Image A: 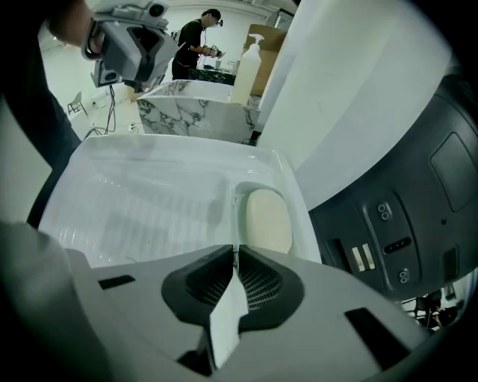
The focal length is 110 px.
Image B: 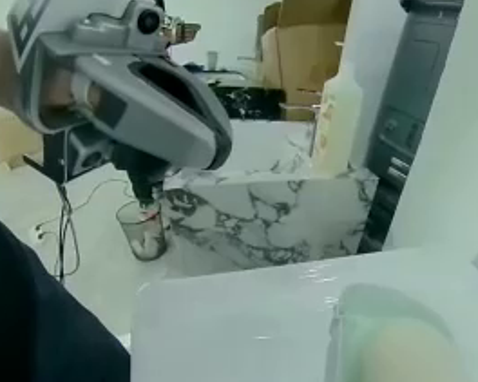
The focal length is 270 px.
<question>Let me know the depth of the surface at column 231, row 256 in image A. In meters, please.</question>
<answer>The surface at column 231, row 256 in image A lies at roughly 0.100 m from the camera.</answer>
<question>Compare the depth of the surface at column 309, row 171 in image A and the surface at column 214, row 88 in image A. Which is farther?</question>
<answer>Depth comparison of the surface at column 309, row 171 in image A and the surface at column 214, row 88 in image A: the farther is the surface at column 214, row 88 in image A.</answer>
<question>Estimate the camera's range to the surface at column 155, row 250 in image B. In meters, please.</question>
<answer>The image puts the surface at column 155, row 250 in image B at a depth of 1.504 m.</answer>
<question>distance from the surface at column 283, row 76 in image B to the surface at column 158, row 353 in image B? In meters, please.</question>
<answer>The direct distance between the surface at column 283, row 76 in image B and the surface at column 158, row 353 in image B works out to 1.285 m.</answer>
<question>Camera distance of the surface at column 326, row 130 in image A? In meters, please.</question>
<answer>The surface at column 326, row 130 in image A is at a depth of 0.130 m.</answer>
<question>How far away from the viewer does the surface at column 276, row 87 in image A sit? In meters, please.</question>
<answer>The range from the camera to the surface at column 276, row 87 in image A is 0.685 m.</answer>
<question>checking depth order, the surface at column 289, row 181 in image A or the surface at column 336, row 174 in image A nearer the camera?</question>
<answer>Of the two, the surface at column 289, row 181 in image A and the surface at column 336, row 174 in image A, the one nearest the camera is the surface at column 289, row 181 in image A.</answer>
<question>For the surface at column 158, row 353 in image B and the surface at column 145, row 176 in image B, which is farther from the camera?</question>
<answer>As for the surface at column 158, row 353 in image B and the surface at column 145, row 176 in image B, the farther away is the surface at column 158, row 353 in image B.</answer>
